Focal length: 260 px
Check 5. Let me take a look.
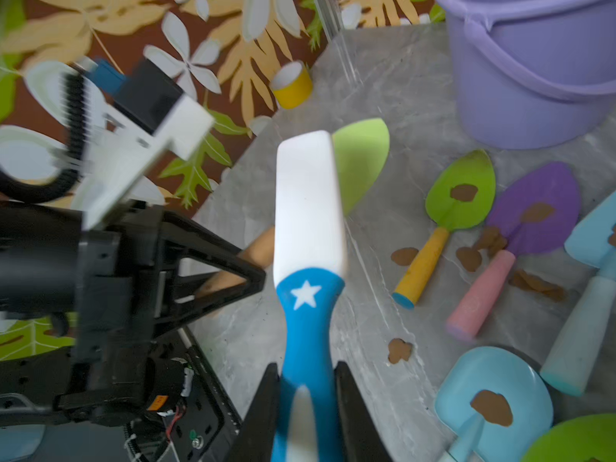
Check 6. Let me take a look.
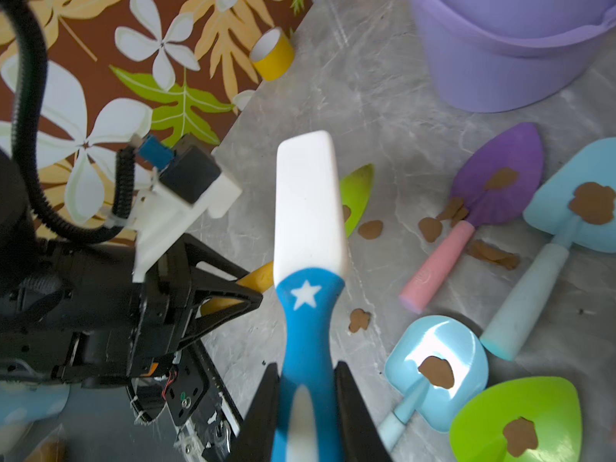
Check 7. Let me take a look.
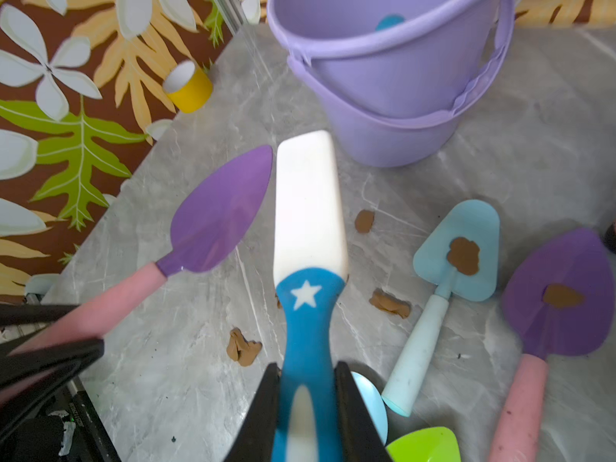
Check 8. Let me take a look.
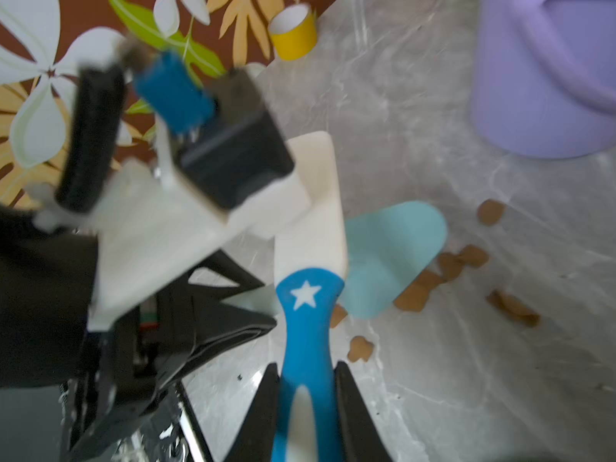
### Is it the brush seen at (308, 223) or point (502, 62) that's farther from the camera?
Point (502, 62).

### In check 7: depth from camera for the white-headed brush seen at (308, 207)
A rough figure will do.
5 inches.

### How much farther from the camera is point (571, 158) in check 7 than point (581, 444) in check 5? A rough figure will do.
3 inches.

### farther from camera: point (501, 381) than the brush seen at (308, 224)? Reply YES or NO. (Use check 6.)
YES.

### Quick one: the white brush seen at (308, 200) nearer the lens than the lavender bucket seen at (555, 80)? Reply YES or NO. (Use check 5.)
YES.

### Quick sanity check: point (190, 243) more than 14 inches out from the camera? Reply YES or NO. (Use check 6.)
NO.

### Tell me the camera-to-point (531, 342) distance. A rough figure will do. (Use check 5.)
10 inches.

